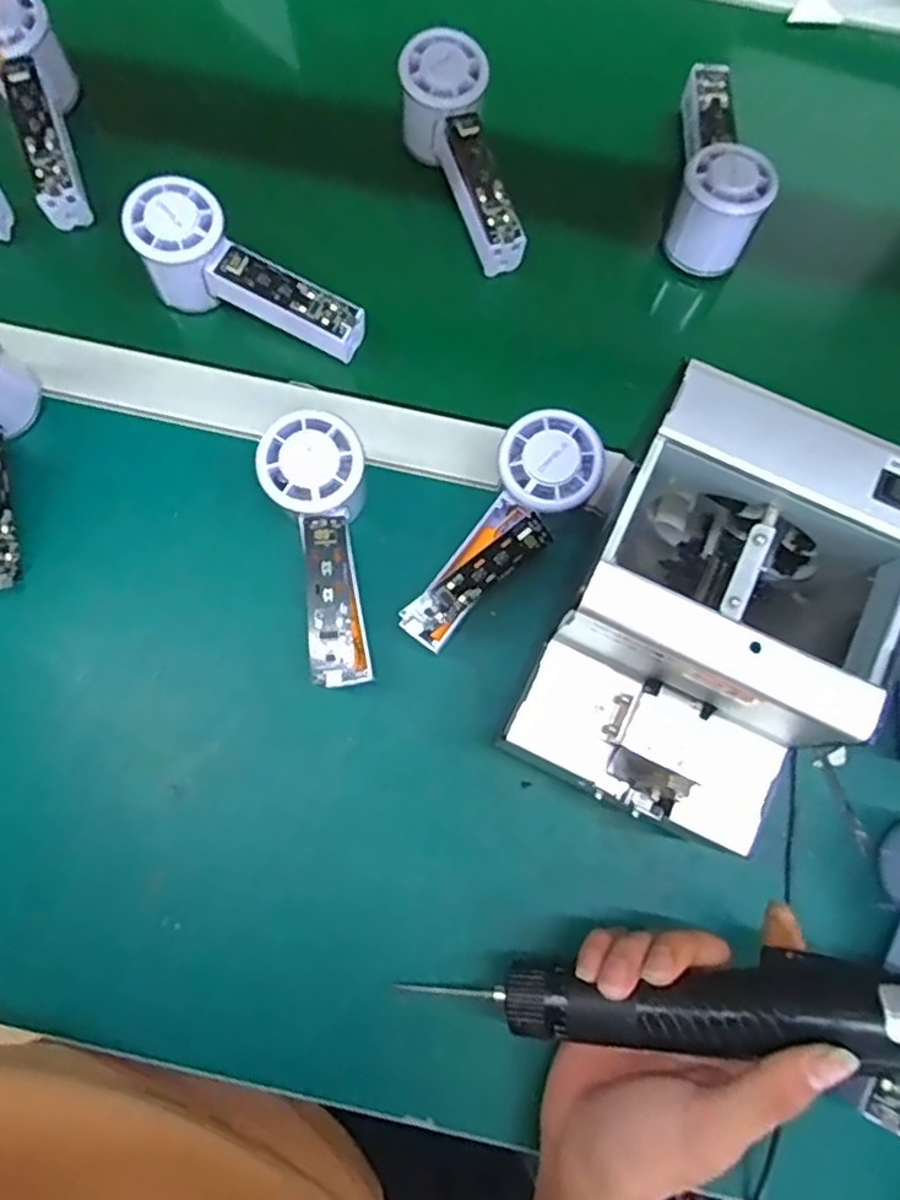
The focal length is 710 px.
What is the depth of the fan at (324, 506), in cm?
39.8
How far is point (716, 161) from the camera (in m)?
0.45
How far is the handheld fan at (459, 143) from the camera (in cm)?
48.0
